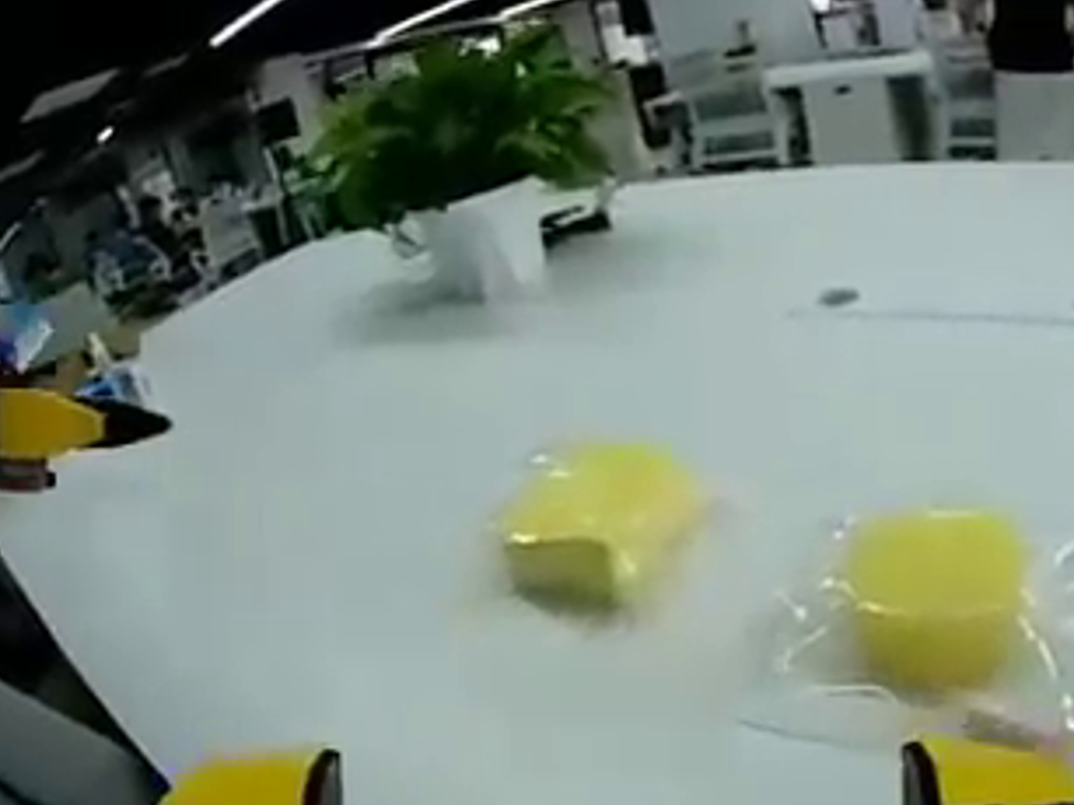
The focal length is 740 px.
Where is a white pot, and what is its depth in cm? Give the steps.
Pixel: (488, 250)
Edges: (433, 263), (540, 232)
Size in pixels = sqrt((540 - 433)**2 + (263 - 232)**2) = 111 px
True size ~ 13.9 cm
Distance from the camera = focal length * true size / size in pixels = 740 * 13.9 / 111 = 92.7 cm
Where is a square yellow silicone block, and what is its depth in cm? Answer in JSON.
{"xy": [596, 523], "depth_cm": 35.9}
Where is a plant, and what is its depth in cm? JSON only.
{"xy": [470, 120], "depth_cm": 77.5}
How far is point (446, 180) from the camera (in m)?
0.807
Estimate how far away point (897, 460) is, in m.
0.408
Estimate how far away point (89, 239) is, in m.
4.738
